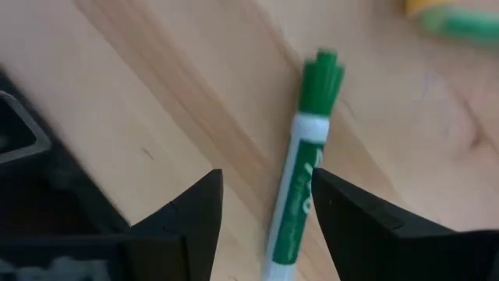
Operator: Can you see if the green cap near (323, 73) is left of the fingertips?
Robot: no
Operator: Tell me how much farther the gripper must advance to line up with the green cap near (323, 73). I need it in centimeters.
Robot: around 1.2 centimeters
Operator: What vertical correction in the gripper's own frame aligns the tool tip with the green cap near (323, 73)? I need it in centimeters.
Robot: 4.4 centimeters up
